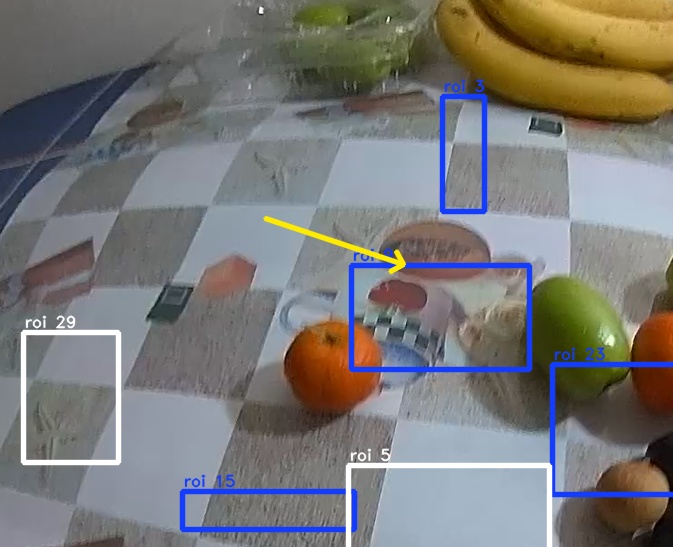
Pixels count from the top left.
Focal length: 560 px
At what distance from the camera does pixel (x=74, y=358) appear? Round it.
0.27 meters.
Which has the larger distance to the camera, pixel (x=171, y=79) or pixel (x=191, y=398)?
Pixel (x=171, y=79) is further.
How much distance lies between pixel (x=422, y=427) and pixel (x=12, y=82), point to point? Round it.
I get 0.67 meters.
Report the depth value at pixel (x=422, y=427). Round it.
Approximately 0.21 meters.
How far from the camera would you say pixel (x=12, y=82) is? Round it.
0.60 meters from the camera.
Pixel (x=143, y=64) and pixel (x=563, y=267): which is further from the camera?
Pixel (x=143, y=64) lies farther out.
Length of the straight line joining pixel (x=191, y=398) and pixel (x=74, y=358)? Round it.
Estimated: 0.08 meters.
